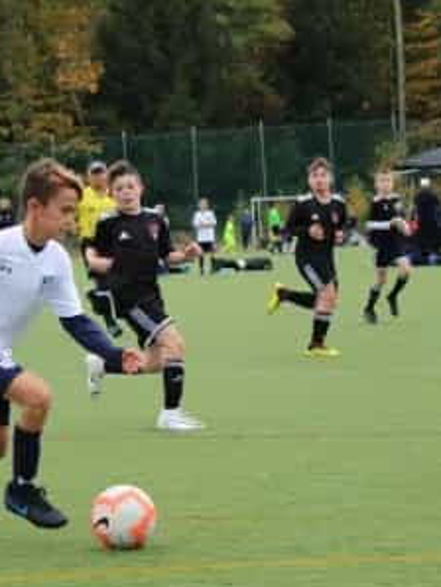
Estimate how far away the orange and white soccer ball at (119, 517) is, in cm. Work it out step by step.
Endpoints: (90, 516), (157, 516)
Physical size ≈ 27.5 cm
Apparent size = 157 − 90 = 67 px
Focal length ≈ 2160 px
Depth = focal length × physical size / apparent size = 2160 × 27.5 / 67 = 886.6 cm
